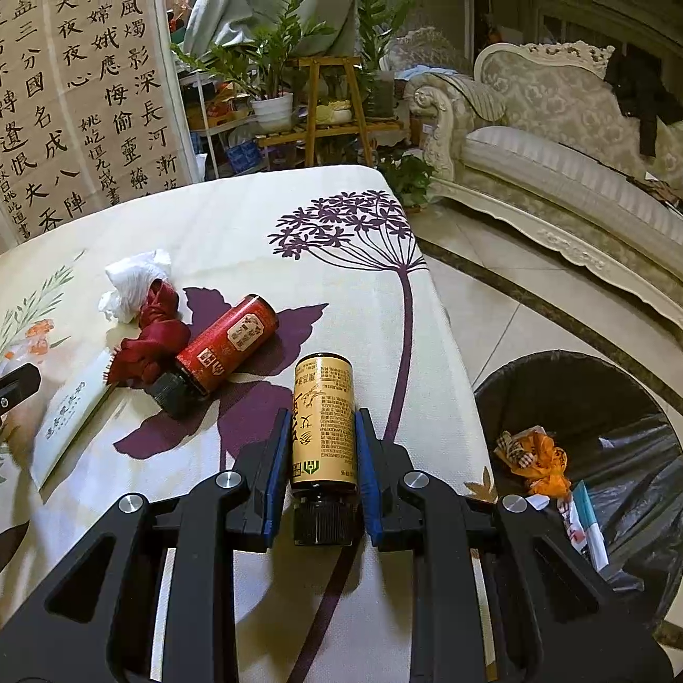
Query: the red bottle located at 231,340 how wide
Roughly is fine.
Result: roughly 23 mm
Query: Checking: how far is the red bottle located at 231,340 from my camera right now? Roughly is fine.
Result: roughly 145 mm
Query: Which is farther out, the black-lined trash bin located at 584,423 or the black cap located at 321,520?
Result: the black-lined trash bin
Query: Compute the norm of the vector from the black cap located at 321,520 to the black-lined trash bin located at 584,423. Roughly is fine.
Result: roughly 312 mm
